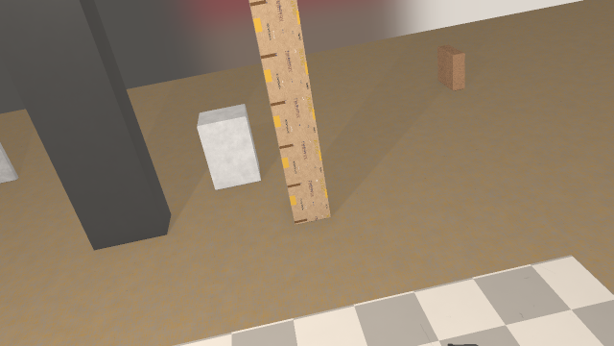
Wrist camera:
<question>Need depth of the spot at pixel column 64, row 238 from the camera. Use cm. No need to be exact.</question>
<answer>226 cm</answer>
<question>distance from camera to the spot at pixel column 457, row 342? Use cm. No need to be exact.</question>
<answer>36 cm</answer>
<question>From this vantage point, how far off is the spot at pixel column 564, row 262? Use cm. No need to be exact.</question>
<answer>41 cm</answer>
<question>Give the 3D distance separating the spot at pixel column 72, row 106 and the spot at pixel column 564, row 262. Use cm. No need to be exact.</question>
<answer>185 cm</answer>
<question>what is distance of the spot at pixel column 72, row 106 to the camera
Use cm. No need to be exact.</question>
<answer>181 cm</answer>
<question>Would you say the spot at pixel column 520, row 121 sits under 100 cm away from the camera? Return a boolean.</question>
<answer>false</answer>
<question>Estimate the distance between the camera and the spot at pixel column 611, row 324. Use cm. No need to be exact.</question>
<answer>35 cm</answer>
